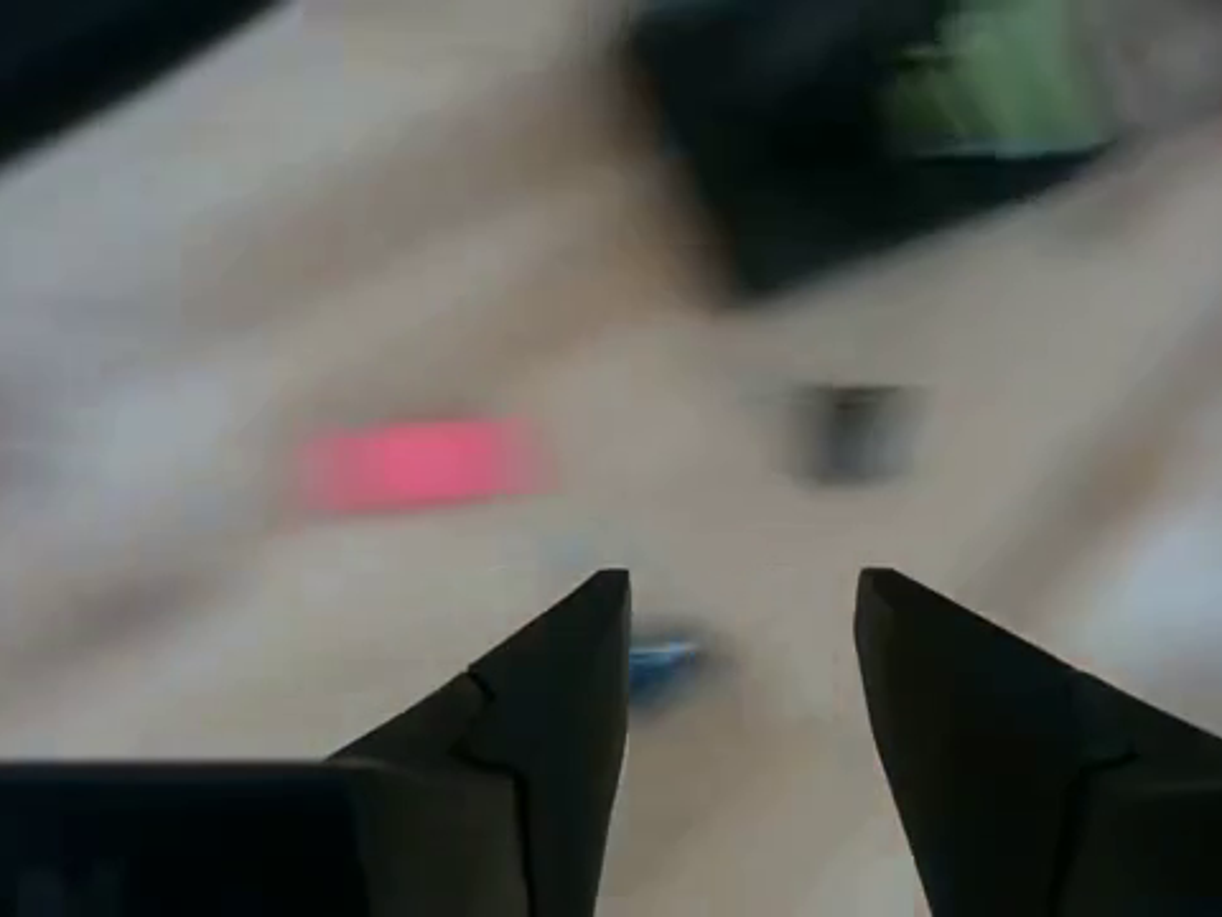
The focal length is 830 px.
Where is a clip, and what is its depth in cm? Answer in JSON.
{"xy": [846, 426], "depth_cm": 27.7}
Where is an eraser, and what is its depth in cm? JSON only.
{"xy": [418, 469], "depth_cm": 22.2}
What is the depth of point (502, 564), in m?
0.227
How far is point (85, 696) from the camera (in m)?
0.187
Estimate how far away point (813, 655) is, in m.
0.258
